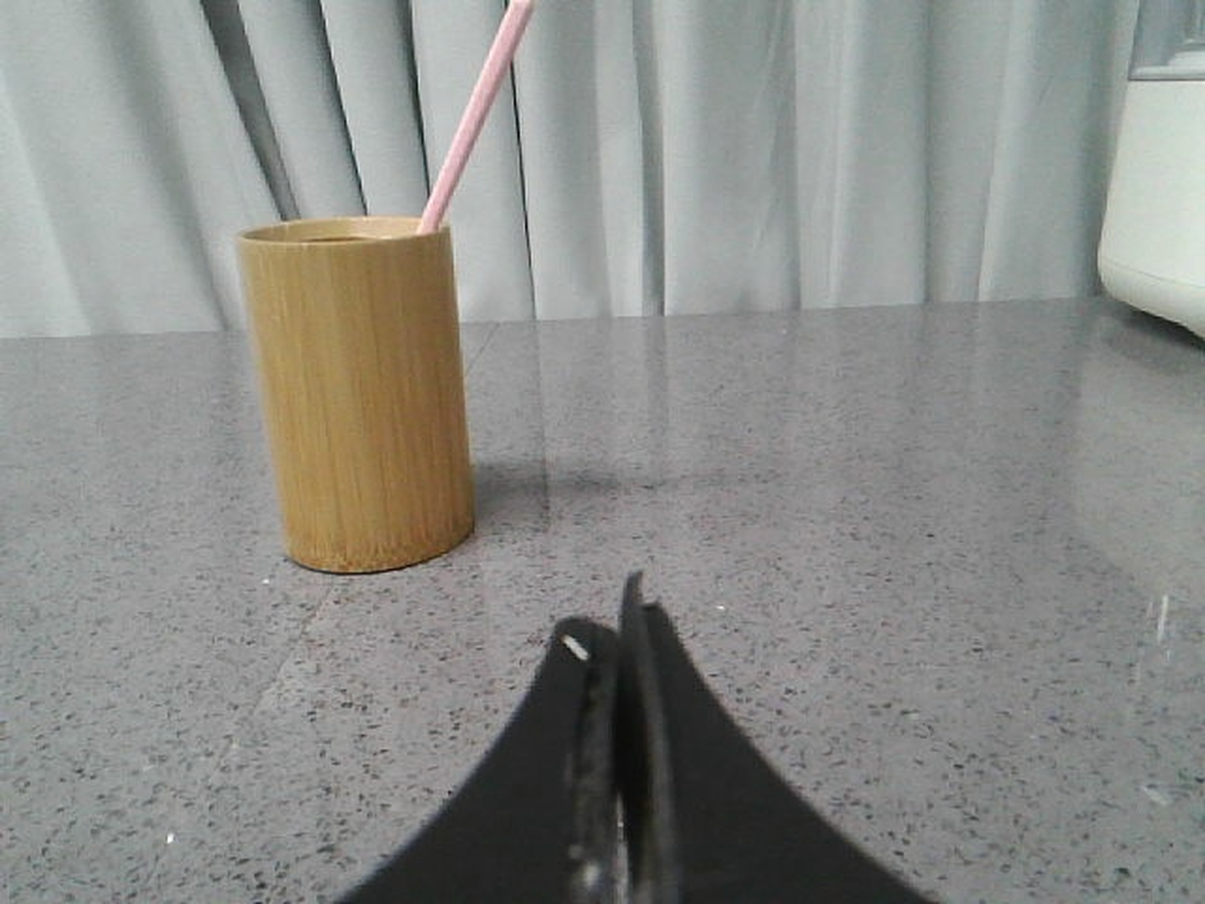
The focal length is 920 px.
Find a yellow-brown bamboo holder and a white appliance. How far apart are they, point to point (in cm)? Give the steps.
Yellow-brown bamboo holder: at (349, 292), depth: about 33.1 cm
White appliance: at (1153, 240), depth: about 59.1 cm
Difference in the image plane: about 44.5 cm
Depth difference = 59.1 - 33.1 = 26.0 cm
Distance = sqrt(difference in the image plane^2 + depth difference^2) = sqrt(44.5^2 + 26.0^2) = 51.5 cm
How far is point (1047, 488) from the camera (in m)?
0.414
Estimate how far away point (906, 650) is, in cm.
30.1
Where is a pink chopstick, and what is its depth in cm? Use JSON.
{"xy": [492, 70], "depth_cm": 33.5}
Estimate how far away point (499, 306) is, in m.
0.780
